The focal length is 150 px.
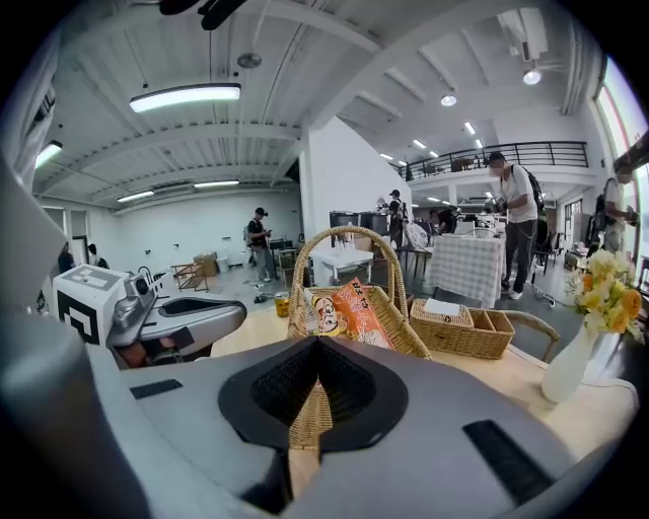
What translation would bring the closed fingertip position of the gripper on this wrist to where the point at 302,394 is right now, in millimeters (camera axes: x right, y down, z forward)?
(-5, 32, -27)

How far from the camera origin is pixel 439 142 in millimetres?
3700

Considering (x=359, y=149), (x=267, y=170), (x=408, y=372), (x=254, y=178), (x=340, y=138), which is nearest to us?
(x=408, y=372)

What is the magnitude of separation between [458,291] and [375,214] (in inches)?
83.88

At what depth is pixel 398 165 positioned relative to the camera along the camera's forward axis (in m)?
5.38

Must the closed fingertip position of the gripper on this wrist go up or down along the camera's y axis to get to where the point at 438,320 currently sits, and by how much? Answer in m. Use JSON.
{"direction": "down", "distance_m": 0.108}

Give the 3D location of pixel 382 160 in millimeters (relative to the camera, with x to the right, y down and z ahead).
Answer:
(1670, -2778, 3627)

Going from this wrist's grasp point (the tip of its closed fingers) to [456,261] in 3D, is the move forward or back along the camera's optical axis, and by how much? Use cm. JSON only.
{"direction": "forward", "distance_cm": 104.4}

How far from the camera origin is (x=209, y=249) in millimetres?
4141

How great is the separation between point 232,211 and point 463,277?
5454mm

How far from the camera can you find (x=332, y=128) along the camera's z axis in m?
2.45

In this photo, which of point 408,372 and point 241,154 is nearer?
point 408,372

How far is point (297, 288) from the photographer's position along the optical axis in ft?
0.66

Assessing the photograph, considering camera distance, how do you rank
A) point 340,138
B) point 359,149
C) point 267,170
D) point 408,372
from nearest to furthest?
point 408,372 < point 340,138 < point 359,149 < point 267,170

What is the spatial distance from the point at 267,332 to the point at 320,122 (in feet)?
8.42

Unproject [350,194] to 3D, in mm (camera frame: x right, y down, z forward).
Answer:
(552, -1318, 2835)

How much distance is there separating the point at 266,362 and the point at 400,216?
375.5 cm

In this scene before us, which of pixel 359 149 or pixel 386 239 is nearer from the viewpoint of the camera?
pixel 386 239

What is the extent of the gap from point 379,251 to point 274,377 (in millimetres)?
2822

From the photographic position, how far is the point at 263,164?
11.279 feet

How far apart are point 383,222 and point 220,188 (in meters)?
4.68

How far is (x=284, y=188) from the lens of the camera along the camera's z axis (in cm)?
470.0

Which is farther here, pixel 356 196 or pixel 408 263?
pixel 356 196

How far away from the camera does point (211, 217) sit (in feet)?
13.22

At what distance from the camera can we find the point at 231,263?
4.52m

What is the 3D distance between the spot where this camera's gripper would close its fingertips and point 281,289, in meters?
2.90

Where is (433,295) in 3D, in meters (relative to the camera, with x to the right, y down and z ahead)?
(1.241, 0.379, 1.475)
